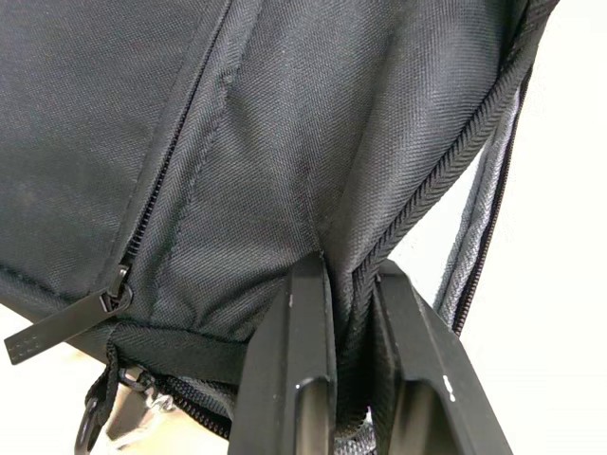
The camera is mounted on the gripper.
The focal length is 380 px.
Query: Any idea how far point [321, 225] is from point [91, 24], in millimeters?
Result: They're about 104 millimeters apart.
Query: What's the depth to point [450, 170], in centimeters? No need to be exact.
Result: The camera is 8 centimeters from point [450, 170].
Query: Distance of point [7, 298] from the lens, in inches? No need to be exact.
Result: 4 inches.
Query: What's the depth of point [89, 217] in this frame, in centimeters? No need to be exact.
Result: The depth is 11 centimeters.
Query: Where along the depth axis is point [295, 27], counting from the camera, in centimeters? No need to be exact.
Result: 10 centimeters, roughly.
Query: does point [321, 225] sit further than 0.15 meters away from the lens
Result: no
